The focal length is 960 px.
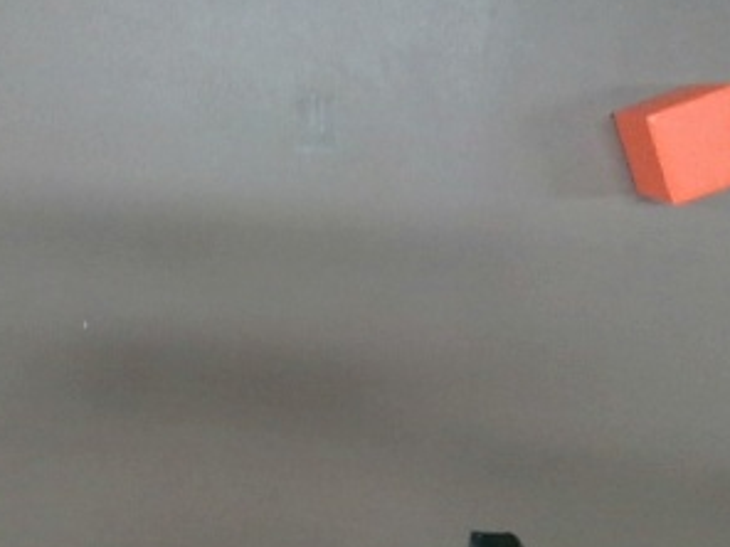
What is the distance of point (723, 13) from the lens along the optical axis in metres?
0.54

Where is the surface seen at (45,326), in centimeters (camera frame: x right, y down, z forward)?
(-18.3, 3.0, 53.5)

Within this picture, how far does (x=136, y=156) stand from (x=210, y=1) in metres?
0.10

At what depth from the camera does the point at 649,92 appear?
0.55m

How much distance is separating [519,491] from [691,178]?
20.5cm

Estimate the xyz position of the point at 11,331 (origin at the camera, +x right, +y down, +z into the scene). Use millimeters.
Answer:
(-203, 33, 534)

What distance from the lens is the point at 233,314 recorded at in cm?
54.5

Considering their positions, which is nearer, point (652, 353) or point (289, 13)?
point (289, 13)

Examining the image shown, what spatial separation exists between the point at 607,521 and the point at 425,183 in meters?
0.23

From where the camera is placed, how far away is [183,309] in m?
0.54

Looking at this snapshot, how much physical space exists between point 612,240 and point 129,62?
0.949ft

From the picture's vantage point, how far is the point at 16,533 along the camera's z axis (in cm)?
55.7

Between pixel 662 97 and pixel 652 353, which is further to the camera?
pixel 652 353

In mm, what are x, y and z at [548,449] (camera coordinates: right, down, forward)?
(104, 100, 579)

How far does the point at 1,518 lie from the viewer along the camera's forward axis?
555mm

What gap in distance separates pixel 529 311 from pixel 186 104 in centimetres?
22.7

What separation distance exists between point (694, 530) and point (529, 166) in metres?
0.24

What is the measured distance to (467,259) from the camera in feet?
1.81

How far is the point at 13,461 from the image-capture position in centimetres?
54.9

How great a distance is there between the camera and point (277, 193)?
0.53 m

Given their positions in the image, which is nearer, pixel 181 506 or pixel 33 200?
pixel 33 200
